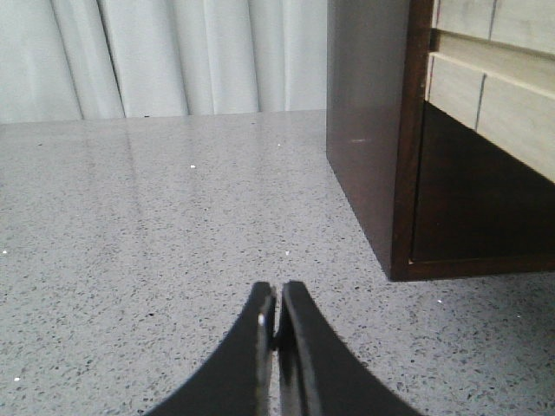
[INFO] depth diff the surface at (187, 201) - the surface at (211, 362): 33.6 centimeters.
[INFO] the surface at (22, 121) camera distance: 74.2 centimeters.
[INFO] distance the surface at (117, 173) to the surface at (22, 121): 37.2 centimeters.
[INFO] dist the surface at (187, 201) to the surface at (211, 362): 34.5 centimeters.
[INFO] depth at the surface at (55, 289): 28.8 centimeters.
[INFO] range the surface at (55, 289) to the surface at (220, 121): 44.9 centimeters.
[INFO] the surface at (268, 198) depth value: 40.8 centimeters.
